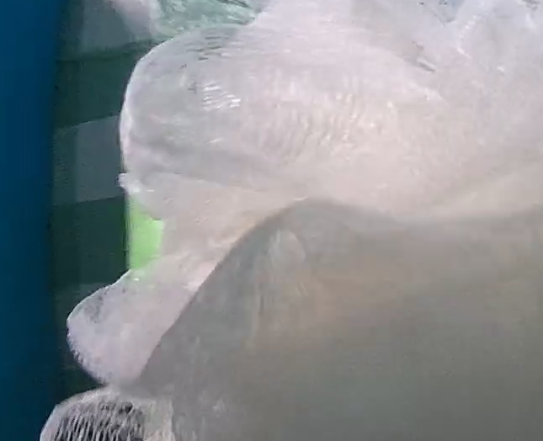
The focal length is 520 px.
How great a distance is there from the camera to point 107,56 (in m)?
0.198

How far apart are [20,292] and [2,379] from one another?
0.031 meters

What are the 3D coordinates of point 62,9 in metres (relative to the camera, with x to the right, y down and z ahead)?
(-0.098, -0.091, 0.205)

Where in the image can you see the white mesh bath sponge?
(460, 267)

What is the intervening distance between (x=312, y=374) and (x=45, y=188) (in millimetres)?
158

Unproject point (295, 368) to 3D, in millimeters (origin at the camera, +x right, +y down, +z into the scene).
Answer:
(2, 18, 63)

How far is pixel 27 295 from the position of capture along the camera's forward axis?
0.530 feet

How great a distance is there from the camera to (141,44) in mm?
196

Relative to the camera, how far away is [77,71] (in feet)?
0.652

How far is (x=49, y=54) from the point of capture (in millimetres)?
181

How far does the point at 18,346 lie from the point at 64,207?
61 millimetres

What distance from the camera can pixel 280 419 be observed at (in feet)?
0.201

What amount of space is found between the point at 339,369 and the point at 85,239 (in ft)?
0.499

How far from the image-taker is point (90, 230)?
190 millimetres

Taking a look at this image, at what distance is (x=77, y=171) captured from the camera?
0.193 meters
